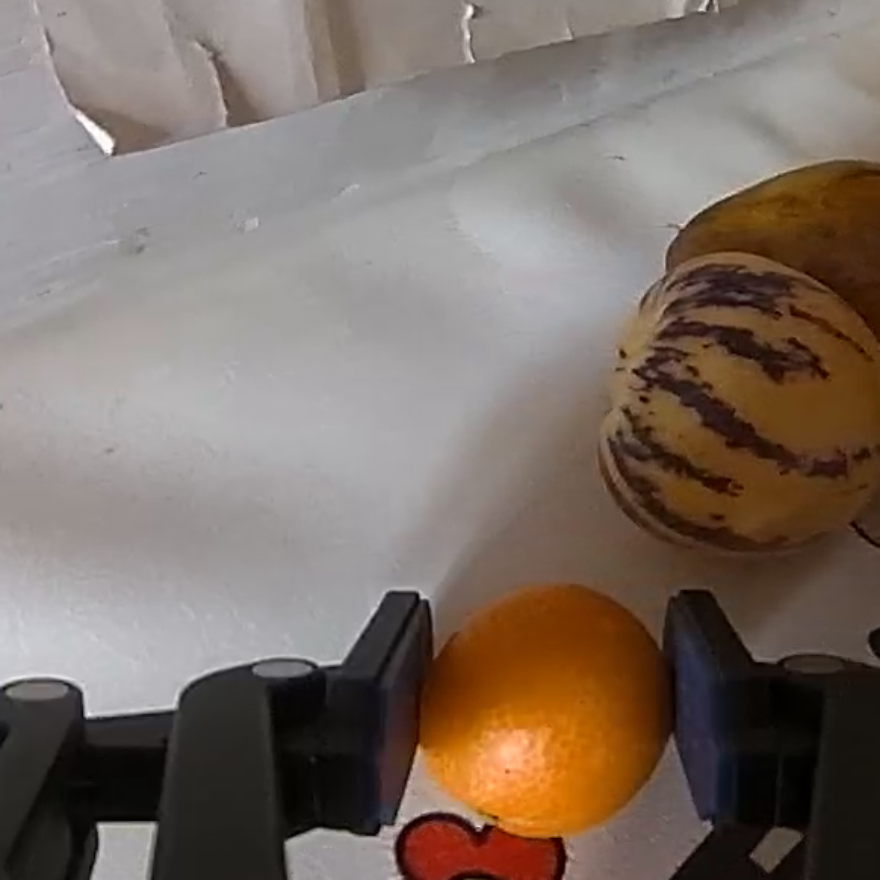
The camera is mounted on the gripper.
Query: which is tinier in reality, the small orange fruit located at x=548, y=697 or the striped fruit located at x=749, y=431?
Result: small orange fruit
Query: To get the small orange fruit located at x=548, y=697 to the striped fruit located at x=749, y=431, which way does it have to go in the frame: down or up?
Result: up
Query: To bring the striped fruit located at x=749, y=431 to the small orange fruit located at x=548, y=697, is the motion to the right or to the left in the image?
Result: left
